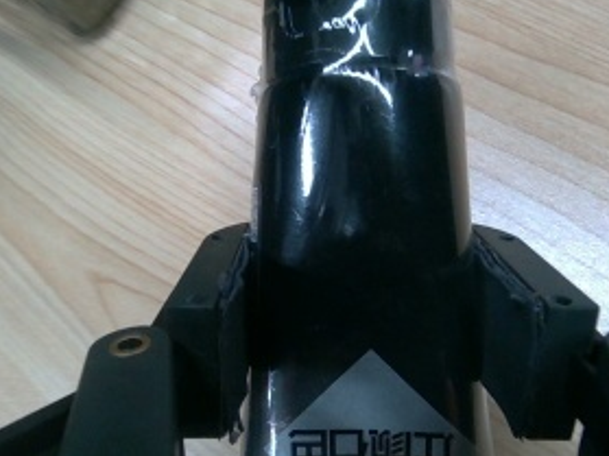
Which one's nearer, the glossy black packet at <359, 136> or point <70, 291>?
the glossy black packet at <359, 136>
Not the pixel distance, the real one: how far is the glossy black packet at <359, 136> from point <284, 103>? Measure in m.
0.016 m
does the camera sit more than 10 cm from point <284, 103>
no
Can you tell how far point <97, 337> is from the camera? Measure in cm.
15.5 cm
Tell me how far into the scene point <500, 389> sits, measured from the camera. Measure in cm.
8.0 cm
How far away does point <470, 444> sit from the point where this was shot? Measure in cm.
7.8 cm
